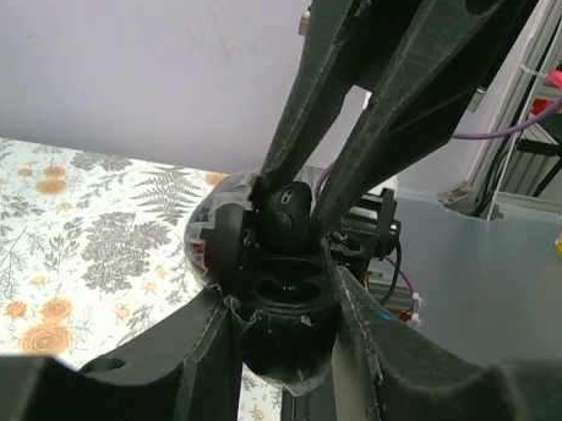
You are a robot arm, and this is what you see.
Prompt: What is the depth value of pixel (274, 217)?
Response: around 0.135 m

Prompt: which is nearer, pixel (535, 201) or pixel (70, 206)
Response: pixel (70, 206)

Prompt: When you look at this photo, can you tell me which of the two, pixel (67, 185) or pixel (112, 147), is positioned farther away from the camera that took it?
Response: pixel (112, 147)

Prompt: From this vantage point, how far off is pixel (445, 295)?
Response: around 0.622 m

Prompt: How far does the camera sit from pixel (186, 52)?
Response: around 0.721 m

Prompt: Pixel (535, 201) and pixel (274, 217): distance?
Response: around 0.891 m

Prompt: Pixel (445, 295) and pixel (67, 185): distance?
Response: around 0.543 m

